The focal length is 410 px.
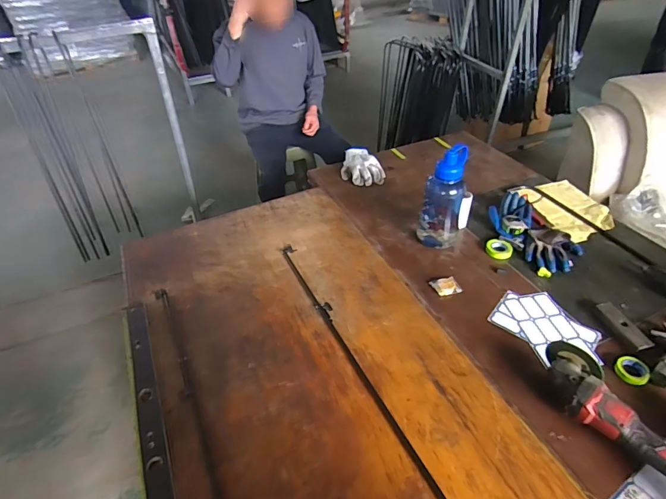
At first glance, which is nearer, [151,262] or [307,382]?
[307,382]

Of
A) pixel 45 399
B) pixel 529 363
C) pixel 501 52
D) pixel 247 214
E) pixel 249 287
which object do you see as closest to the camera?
pixel 529 363

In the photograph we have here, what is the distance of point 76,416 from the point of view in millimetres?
1577

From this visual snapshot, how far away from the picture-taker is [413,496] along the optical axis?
2.195 ft

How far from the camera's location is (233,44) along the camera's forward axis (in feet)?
5.856

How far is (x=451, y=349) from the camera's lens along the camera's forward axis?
0.870 metres

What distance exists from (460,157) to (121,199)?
5.702 ft

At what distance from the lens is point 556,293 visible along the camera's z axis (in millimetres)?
1012

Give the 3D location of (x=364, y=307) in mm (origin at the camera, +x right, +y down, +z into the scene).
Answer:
(75, 138, 978)

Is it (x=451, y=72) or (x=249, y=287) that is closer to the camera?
(x=249, y=287)

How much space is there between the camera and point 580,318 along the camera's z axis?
0.952 m

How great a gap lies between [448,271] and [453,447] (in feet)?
1.448

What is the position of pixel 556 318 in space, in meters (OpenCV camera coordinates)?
(0.502, 0.156, 0.926)

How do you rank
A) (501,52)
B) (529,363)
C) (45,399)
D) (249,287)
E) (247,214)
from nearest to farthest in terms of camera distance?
(529,363) < (249,287) < (247,214) < (45,399) < (501,52)

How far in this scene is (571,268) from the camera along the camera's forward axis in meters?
1.027

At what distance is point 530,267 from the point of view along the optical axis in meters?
1.053

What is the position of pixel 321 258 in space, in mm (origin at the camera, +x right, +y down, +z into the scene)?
(-30, 25, 1118)

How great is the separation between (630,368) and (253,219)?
1002 mm

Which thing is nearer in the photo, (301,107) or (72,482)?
(72,482)

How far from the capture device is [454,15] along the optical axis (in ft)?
6.969

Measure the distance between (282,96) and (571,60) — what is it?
1473 millimetres

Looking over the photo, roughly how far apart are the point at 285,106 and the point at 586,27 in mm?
1509

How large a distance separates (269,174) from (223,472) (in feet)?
5.535
